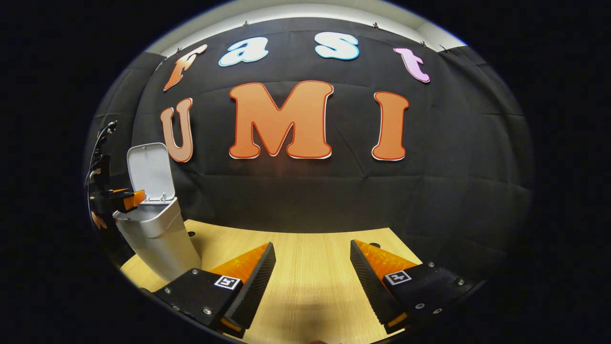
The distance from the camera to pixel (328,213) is 0.574 meters.
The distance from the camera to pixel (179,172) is 0.512 meters.
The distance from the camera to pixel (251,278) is 0.077 meters.
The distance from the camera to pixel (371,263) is 0.091 meters.
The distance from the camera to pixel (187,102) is 0.411 meters.
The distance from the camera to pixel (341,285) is 0.317 meters.
